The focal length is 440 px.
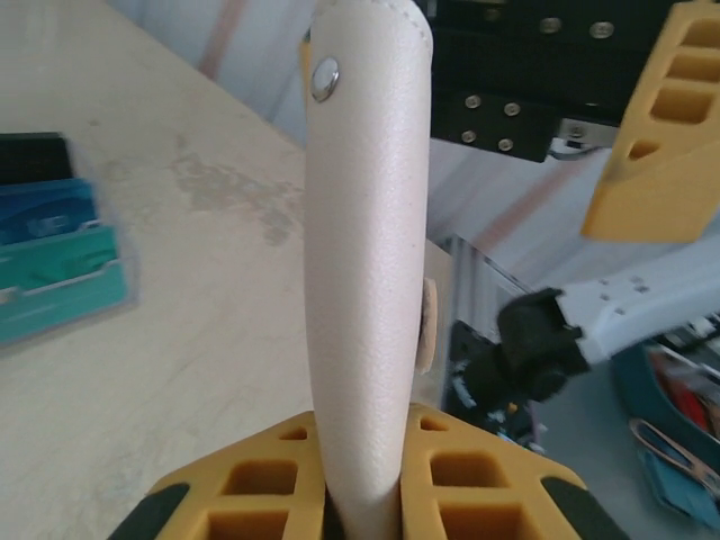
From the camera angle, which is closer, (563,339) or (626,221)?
(626,221)

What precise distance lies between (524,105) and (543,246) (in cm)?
61.5

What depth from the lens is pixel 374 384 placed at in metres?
0.060

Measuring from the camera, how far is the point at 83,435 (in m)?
0.272

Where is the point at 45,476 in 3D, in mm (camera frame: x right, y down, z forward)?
(-178, 120, 249)

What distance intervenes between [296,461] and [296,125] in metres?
0.686

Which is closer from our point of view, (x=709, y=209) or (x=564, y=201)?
(x=709, y=209)

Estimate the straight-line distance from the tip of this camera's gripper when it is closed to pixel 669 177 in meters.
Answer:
0.087

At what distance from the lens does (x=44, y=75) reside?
17.33 inches

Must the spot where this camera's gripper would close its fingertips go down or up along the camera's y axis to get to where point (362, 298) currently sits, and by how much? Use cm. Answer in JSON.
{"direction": "up", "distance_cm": 3.0}

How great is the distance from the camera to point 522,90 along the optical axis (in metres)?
0.161

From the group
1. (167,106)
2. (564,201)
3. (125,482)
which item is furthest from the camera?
(564,201)

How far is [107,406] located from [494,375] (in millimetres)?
349

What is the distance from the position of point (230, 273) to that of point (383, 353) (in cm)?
37.8

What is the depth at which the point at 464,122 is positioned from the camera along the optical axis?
0.585 feet

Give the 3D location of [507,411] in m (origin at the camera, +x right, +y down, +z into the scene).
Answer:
(0.179, 0.169, 0.511)

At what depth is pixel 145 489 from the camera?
0.891 feet

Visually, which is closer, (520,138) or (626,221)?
(626,221)

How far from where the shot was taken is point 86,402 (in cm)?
28.4

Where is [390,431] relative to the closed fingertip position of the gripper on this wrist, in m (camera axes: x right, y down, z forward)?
(0.004, -0.011, -0.032)

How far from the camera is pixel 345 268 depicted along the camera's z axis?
60 mm

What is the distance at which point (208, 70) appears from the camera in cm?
67.9

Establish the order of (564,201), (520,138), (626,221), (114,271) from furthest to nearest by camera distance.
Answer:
(564,201) > (114,271) > (520,138) > (626,221)

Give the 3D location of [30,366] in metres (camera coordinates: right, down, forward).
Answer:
(-0.209, 0.064, 0.279)

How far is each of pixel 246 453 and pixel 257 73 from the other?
691 mm

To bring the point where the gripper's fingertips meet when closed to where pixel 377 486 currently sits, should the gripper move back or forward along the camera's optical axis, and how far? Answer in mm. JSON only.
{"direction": "back", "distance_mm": 34}

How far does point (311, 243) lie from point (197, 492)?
38 mm
